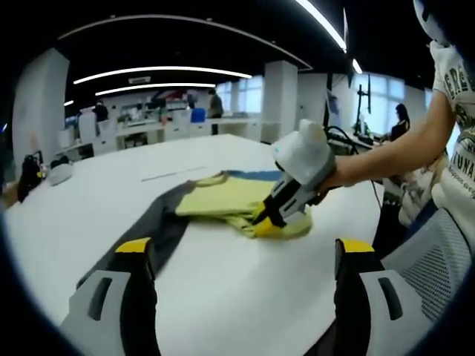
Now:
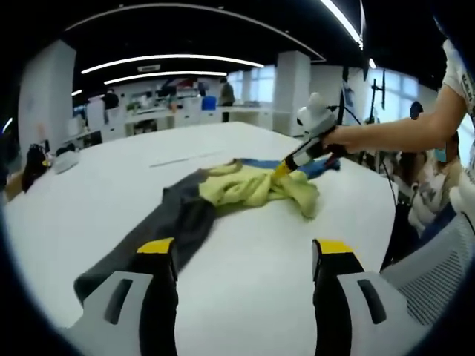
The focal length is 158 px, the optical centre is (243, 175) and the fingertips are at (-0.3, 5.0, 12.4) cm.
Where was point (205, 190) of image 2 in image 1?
[191, 200]
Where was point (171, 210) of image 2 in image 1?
[156, 217]
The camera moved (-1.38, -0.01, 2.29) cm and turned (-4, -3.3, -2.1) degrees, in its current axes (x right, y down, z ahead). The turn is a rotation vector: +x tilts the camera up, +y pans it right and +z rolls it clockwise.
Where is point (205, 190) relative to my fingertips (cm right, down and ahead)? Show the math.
In image 1: (191, 200)
Lens distortion: small
Without the rotation = (191, 200) rotated by (4, 3.3, 2.1) degrees = (201, 187)
Disparity in x = 201 - 205 = -4 px, too small to triangulate
Estimated depth ≈ 32.5 cm
Right of the camera ≈ -8.1 cm
Down from the camera ≈ 3.3 cm
Offset = (right, down, depth) - fingertips = (-8.1, 3.3, 32.5) - (-0.3, 5.0, 12.4) = (-7.8, -1.7, 20.1) cm
Between the fingers? no
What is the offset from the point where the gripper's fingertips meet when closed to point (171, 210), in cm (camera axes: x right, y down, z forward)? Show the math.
In image 1: (156, 217)
Lens distortion: too large to triangulate
Estimated depth ≈ 26.8 cm
Right of the camera ≈ -13.5 cm
Down from the camera ≈ 6.5 cm
Offset = (right, down, depth) - fingertips = (-13.5, 6.5, 26.8) - (-0.3, 5.0, 12.4) = (-13.2, 1.5, 14.4) cm
Between the fingers? no
